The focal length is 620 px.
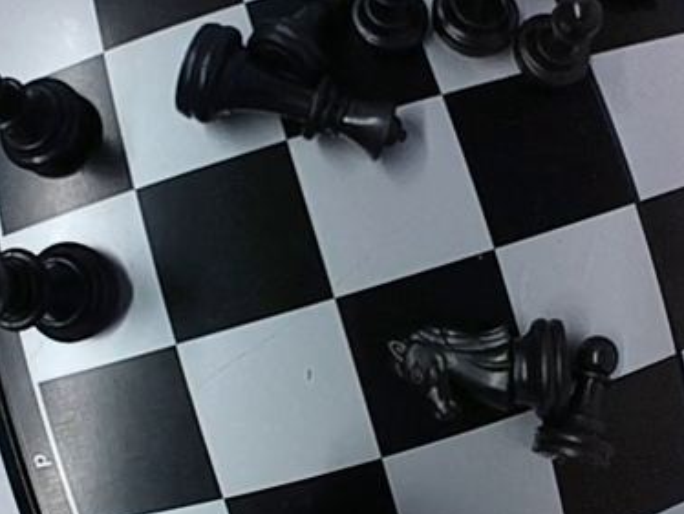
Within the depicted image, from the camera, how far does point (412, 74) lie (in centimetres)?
11.9

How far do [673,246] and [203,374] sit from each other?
9.7cm

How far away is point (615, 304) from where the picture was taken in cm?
11.5

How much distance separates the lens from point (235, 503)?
113mm

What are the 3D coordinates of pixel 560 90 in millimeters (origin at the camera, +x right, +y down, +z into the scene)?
(45, -33, 118)

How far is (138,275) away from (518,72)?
86mm

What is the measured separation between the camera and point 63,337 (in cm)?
11.0

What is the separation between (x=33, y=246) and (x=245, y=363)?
0.050 meters

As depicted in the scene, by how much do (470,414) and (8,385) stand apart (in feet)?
0.307

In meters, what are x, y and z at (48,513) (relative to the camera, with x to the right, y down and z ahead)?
(-0.061, 0.054, 0.113)

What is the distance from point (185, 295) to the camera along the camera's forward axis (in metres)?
0.116

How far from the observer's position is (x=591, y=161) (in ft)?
0.384

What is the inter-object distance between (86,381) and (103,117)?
0.176ft

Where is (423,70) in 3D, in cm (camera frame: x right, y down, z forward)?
(1.6, -3.7, 11.9)

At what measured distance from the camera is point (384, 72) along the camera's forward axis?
4.68 inches

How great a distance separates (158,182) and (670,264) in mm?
104

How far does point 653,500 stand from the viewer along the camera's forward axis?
0.367 feet

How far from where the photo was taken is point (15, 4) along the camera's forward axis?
0.400 ft
